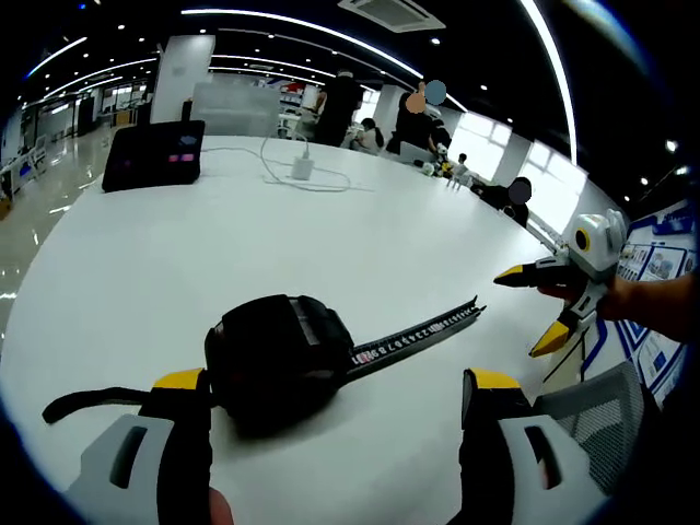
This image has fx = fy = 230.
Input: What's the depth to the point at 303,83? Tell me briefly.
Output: Roughly 5.305 m.
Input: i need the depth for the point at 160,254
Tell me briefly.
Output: About 0.209 m from the camera.
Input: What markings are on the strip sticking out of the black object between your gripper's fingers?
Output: It has printed numbers and measuring lines along it.
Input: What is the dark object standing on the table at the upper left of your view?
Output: It is a tablet-like device with a dark screen.
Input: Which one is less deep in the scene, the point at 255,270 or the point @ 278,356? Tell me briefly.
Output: The point @ 278,356, it seems.
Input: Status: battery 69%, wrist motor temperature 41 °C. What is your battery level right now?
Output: It is 69%.
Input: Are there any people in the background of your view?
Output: Yes, there are several.
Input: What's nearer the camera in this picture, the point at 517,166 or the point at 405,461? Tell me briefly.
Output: The point at 405,461, I think.
